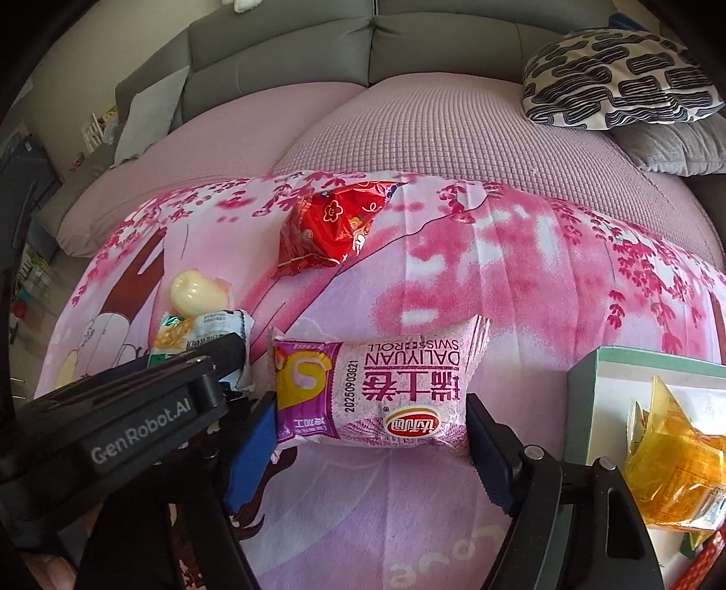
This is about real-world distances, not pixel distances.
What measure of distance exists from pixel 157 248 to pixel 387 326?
245mm

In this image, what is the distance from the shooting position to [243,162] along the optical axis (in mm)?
344

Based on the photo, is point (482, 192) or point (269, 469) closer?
point (269, 469)

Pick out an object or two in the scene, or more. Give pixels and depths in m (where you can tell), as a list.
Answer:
- pale green box [585,376]: 0.097 m
- pink Swiss roll packet [376,390]: 0.096 m
- red packet [331,231]: 0.143 m
- black-and-white patterned cushion [617,81]

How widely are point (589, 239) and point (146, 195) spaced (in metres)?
0.672

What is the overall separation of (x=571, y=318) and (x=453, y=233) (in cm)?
9.6

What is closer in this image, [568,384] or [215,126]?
[568,384]

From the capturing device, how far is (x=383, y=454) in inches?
4.65

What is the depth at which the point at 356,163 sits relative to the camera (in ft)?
0.861

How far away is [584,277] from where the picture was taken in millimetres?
146

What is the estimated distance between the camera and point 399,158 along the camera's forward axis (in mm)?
251

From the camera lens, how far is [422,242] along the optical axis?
17.7 centimetres

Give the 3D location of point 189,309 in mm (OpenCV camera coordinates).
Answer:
(-110, -7, 147)

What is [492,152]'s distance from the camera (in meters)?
0.233

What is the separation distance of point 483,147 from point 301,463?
1.045 ft

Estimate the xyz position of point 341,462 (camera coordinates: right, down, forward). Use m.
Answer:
(-0.013, 0.066, 0.118)

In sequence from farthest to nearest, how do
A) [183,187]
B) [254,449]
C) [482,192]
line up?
[183,187]
[482,192]
[254,449]

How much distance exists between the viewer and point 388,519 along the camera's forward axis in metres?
0.102
